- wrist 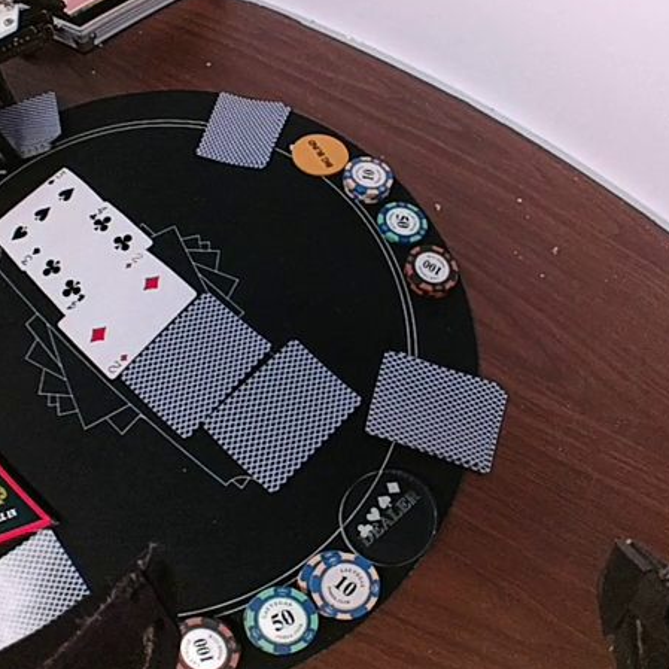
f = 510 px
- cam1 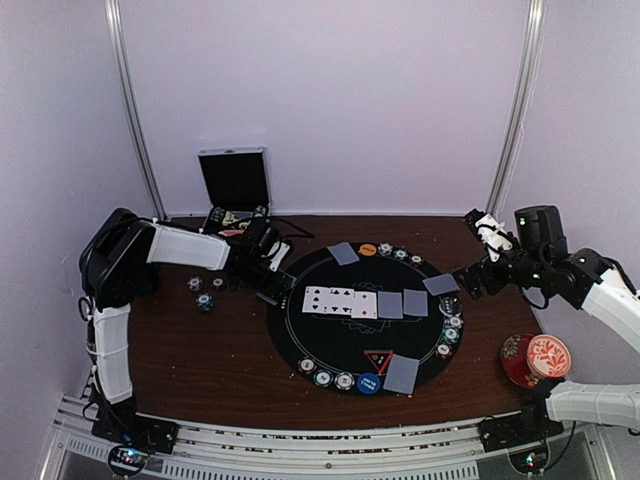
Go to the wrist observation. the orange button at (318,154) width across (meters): 0.048
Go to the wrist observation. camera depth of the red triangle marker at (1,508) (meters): 0.231
